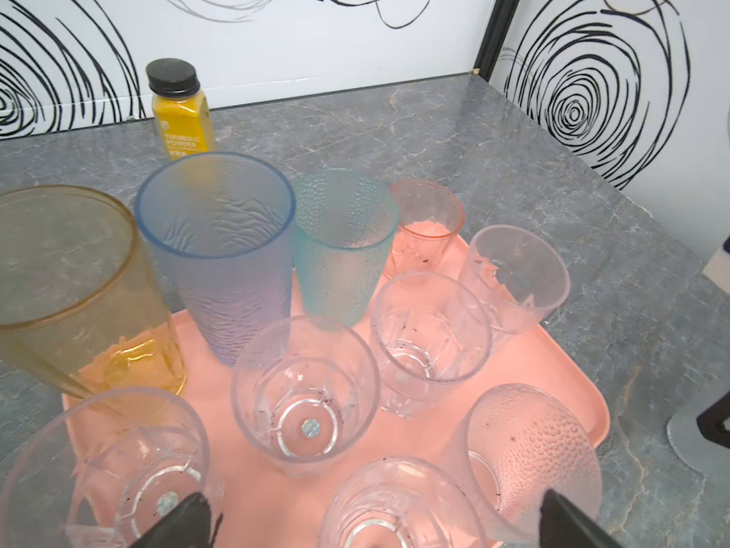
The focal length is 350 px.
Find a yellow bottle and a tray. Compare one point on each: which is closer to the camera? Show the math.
Yellow bottle: at (178, 97), depth ≈ 32.8 cm
Tray: at (276, 506), depth ≈ 24.4 cm
Comparison: 24.4 < 32.8
Closer: tray
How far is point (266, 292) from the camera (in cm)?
21.8
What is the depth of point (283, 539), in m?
0.235
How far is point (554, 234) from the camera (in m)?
0.459
